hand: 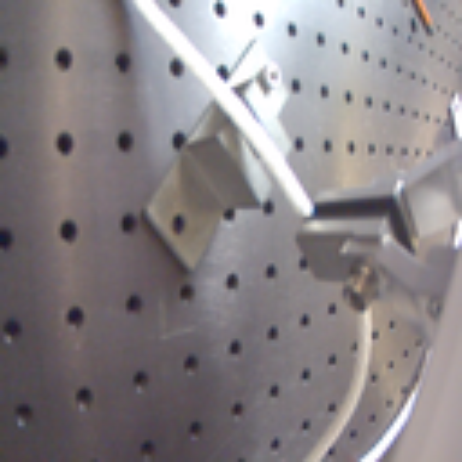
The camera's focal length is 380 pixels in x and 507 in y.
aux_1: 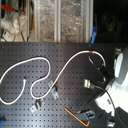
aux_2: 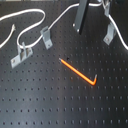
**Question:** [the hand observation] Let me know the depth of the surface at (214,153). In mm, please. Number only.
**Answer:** 145

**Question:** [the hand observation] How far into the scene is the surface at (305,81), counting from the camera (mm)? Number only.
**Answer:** 203

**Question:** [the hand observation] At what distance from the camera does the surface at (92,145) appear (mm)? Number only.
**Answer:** 135

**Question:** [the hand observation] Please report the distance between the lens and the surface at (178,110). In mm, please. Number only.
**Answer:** 157

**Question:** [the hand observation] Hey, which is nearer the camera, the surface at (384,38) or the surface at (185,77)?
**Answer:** surface at (185,77)

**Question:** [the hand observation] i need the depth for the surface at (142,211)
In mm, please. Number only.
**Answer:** 148

